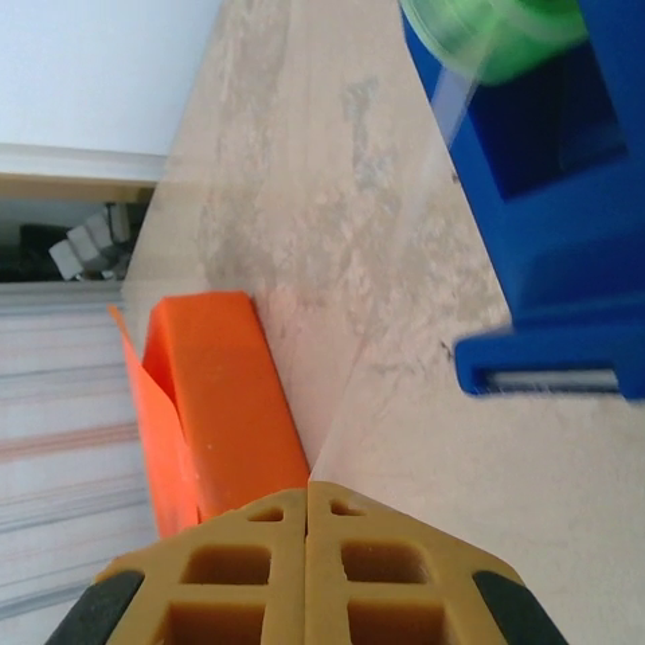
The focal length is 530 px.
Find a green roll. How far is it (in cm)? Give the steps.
Pixel: (491, 40)
Edges: (422, 42), (579, 42)
Apparent size = 579 - 422 = 157 px
Real size ~ 3.0 cm
Depth = focal length * real size / apparent size = 530 * 3.0 / 157 = 10.1 cm
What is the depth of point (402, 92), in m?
0.230
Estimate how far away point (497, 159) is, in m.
0.120
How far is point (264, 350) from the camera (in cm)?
36.5
